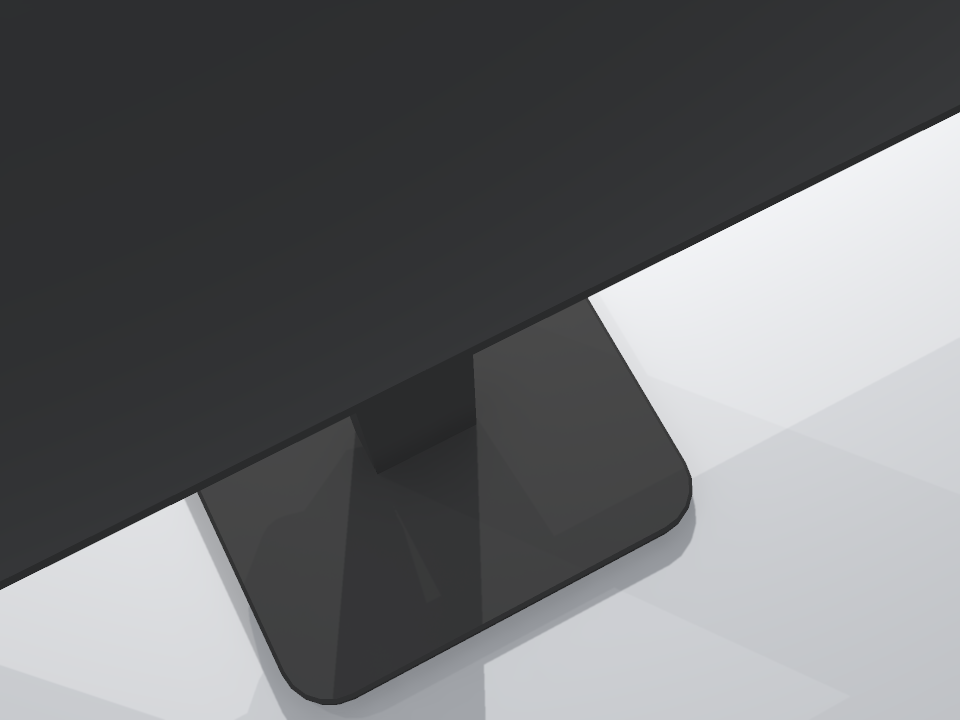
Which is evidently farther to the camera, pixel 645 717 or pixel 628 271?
pixel 645 717

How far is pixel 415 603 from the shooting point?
62.2 centimetres

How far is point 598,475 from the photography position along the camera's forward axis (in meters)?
0.641

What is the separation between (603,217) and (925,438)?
0.932 ft

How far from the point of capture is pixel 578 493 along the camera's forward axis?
0.639 meters

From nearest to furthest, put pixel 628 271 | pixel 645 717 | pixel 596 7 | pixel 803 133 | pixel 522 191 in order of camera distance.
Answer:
pixel 596 7 → pixel 522 191 → pixel 803 133 → pixel 628 271 → pixel 645 717

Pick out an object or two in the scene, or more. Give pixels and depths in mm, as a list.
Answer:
- monitor (378,254): 391 mm

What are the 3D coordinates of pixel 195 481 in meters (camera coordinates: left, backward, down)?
(0.107, -0.490, 0.046)

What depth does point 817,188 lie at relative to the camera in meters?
0.702

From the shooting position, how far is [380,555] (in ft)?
2.066

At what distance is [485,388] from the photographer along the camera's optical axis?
65.7 centimetres

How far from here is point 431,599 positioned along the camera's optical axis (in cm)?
62.3

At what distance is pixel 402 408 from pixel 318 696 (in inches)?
5.79

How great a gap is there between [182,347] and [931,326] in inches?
17.12

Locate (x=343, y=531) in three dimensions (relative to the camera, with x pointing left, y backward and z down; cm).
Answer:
(6.6, -63.4, 8.3)

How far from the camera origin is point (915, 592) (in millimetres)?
631

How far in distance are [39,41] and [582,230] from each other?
248 mm

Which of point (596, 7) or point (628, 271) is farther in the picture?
point (628, 271)
